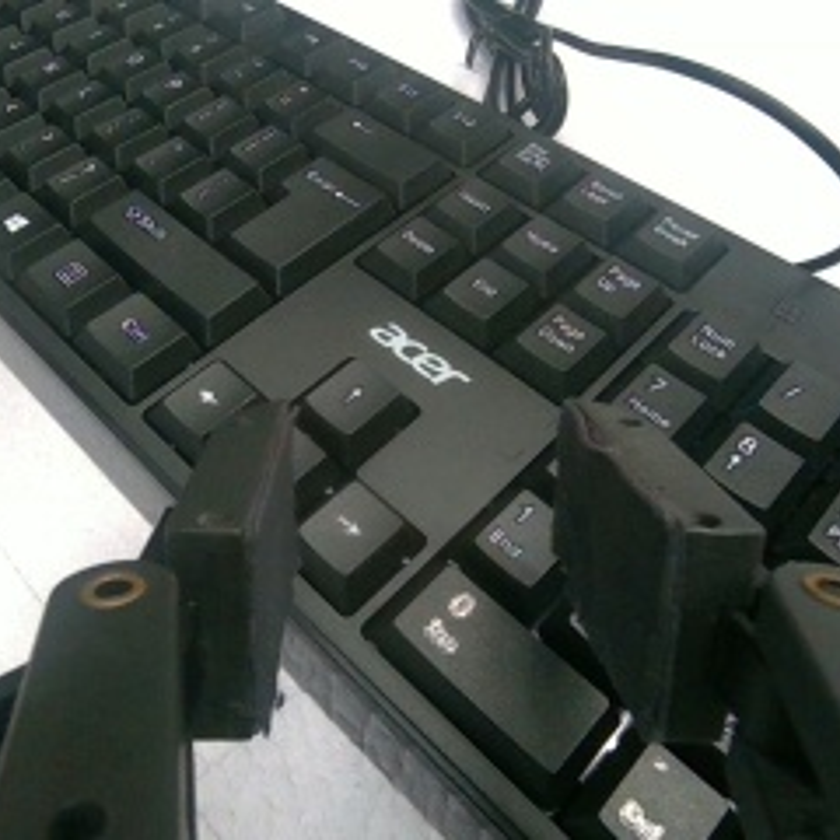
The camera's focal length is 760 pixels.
In the real world, how wide is the key at (x=481, y=666)?
=> 1.8 cm
Can you tell how far the keyboard at (x=250, y=222) is from the camera?
A) 25.6 cm
B) 17.0 cm
C) 38.6 cm
=> B) 17.0 cm
Can u tell how long the key at (x=481, y=666) is
A) 4.8 cm
B) 3.2 cm
=> B) 3.2 cm
Give the depth of the key at (x=481, y=666) relative to the camera.
A) 6.8 cm
B) 4.1 cm
C) 11.3 cm
=> C) 11.3 cm
